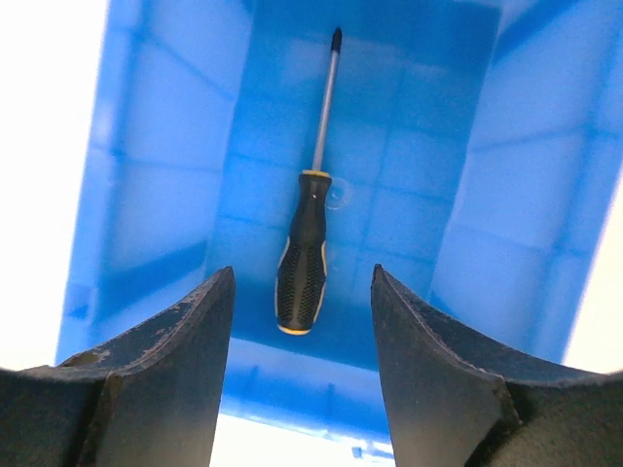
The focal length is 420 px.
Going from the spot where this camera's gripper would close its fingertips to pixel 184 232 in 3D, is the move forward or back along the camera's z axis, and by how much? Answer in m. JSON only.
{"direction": "forward", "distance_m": 0.042}

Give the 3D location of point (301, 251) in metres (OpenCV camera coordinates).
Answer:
(-0.006, 0.009, 0.215)

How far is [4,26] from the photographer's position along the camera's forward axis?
24.0cm

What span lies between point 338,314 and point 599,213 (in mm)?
146

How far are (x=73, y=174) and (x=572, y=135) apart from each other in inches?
9.99

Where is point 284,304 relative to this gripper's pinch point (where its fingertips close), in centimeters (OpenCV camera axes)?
(-1.0, 2.0, 6.5)

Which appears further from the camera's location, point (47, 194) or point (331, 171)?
point (47, 194)

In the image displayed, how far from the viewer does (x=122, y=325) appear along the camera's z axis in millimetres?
149

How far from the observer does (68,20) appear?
239 mm

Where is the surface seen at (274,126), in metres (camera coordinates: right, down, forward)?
(-0.021, -0.058, 0.226)

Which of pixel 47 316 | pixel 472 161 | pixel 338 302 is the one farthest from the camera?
pixel 47 316

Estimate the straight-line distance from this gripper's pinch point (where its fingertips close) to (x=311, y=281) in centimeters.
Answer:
6.6

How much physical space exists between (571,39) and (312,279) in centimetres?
14.5

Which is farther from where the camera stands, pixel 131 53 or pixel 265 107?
pixel 265 107

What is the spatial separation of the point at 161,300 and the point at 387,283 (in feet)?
0.340

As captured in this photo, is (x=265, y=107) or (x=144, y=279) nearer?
(x=144, y=279)

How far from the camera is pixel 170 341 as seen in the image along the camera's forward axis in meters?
0.085

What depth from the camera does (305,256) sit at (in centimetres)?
21.5

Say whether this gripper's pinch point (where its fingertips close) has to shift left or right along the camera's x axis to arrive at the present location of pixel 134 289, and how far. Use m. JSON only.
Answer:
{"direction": "left", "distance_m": 0.061}

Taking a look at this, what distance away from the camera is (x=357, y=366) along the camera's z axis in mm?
239

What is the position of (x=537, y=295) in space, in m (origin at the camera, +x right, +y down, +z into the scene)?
(0.068, 0.019, 0.126)

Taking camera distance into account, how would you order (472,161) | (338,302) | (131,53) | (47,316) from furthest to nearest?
(47,316) → (338,302) → (472,161) → (131,53)

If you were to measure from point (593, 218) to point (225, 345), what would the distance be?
0.113 metres

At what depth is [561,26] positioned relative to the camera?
14.9 centimetres

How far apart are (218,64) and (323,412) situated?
0.166 metres

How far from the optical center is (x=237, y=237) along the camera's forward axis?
0.233 meters

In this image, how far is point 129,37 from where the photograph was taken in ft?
0.386
